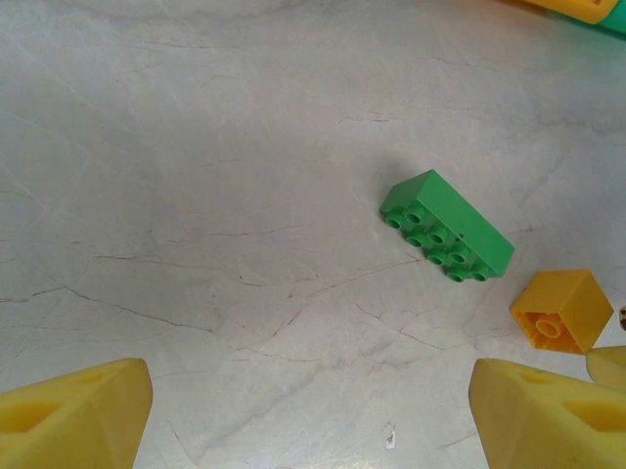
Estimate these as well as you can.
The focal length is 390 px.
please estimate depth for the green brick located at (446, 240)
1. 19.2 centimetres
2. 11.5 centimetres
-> 1
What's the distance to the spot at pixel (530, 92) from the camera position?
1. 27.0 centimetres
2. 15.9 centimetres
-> 1
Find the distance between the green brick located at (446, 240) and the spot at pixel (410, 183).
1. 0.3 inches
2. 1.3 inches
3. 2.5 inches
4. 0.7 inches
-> 2
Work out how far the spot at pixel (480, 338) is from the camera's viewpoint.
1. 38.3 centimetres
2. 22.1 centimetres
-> 2
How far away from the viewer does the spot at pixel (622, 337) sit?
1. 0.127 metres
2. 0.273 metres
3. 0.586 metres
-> 2
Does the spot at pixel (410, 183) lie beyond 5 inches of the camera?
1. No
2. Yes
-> 2
